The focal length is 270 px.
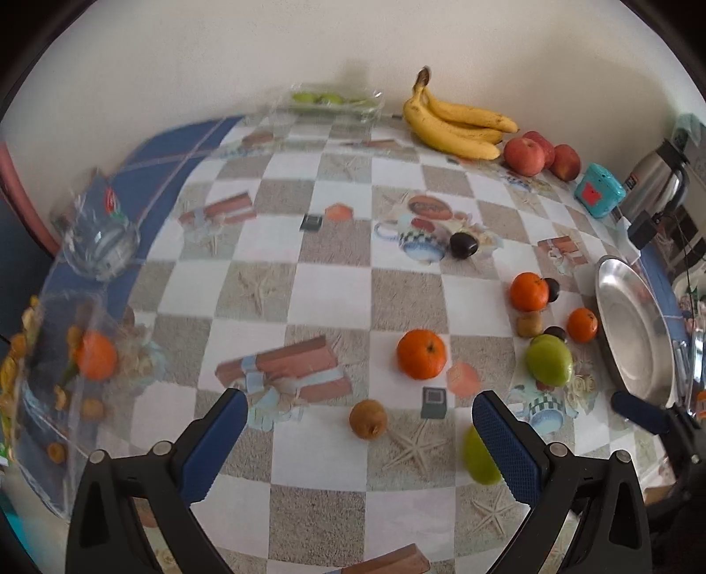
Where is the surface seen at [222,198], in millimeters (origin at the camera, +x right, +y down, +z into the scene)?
(-159, -133, 270)

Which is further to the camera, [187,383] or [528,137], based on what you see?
[528,137]

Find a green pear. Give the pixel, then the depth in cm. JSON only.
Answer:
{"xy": [479, 457], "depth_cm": 14.4}

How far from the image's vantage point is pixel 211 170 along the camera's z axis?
0.29m

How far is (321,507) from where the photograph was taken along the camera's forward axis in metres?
0.15

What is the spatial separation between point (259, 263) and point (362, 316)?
106 millimetres

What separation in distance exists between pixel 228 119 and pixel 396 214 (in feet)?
1.37

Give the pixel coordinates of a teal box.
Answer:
[599, 190]

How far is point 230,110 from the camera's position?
0.39 metres

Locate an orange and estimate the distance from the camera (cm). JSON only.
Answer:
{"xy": [420, 354], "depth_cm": 17.6}

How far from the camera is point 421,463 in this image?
0.17 meters

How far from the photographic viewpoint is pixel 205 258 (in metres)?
0.23

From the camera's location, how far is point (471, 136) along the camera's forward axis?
34.5 cm

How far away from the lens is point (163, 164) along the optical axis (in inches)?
12.56

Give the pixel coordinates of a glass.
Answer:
[99, 241]

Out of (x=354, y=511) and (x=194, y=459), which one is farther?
(x=354, y=511)

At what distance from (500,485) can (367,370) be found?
143mm

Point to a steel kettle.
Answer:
[658,183]

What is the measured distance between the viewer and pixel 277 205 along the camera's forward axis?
0.27 metres

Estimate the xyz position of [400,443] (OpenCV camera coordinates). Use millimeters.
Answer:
(30, 93, 173)

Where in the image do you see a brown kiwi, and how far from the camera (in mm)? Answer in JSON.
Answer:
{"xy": [367, 418], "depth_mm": 159}

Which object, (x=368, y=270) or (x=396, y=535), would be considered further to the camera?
(x=368, y=270)

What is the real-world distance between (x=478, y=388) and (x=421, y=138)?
359mm
